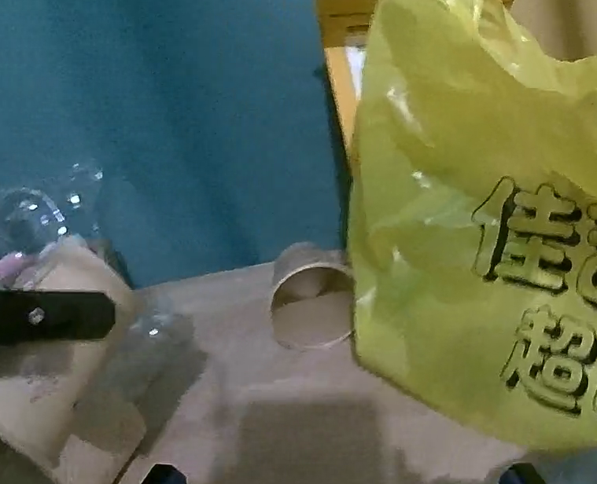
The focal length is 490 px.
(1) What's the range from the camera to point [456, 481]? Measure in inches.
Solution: 9.4 in.
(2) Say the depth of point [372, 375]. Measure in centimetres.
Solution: 33.6 cm.
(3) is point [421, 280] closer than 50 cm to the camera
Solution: Yes.
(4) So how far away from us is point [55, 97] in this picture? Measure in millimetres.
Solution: 459 mm.
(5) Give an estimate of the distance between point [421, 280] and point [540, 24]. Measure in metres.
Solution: 0.297 m.
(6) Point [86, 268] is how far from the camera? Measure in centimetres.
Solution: 19.7 cm.
